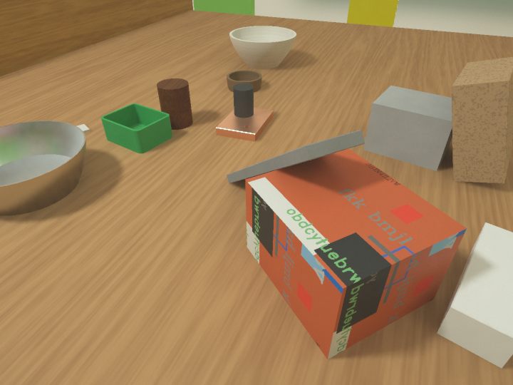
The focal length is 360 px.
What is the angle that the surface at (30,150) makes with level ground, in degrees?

64°

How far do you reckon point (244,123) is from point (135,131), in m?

0.13 m

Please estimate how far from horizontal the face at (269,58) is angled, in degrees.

57°

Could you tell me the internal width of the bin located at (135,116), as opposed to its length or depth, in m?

0.05 m

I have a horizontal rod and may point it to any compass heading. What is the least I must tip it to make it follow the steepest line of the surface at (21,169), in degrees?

0°

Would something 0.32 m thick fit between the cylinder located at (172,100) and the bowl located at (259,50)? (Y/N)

N

